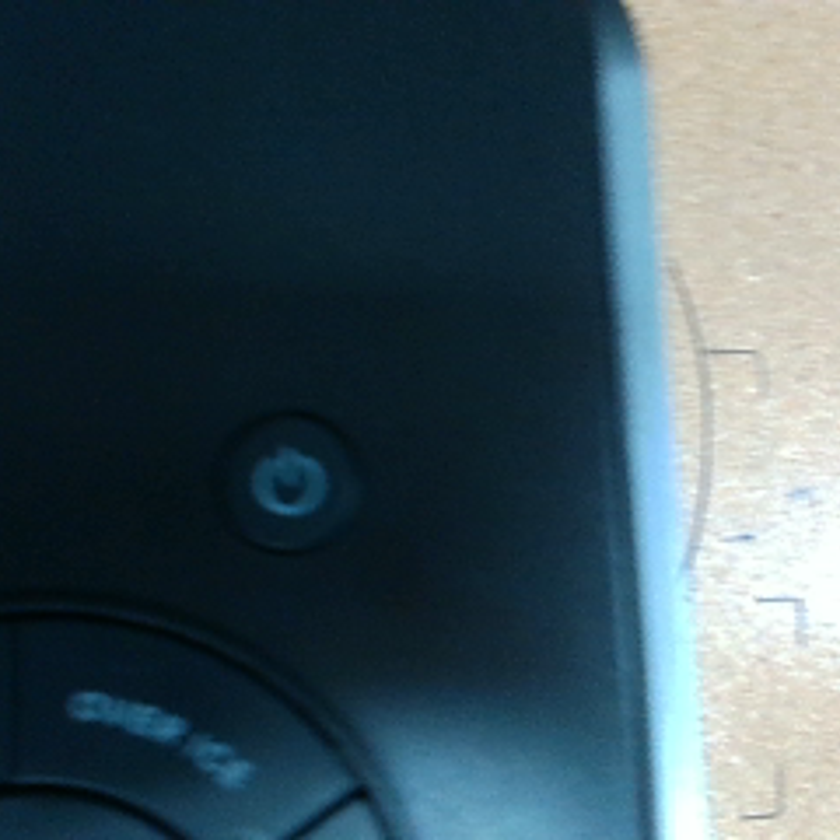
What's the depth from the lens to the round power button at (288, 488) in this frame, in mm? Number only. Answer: 92
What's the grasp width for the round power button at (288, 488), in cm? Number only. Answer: 1.2
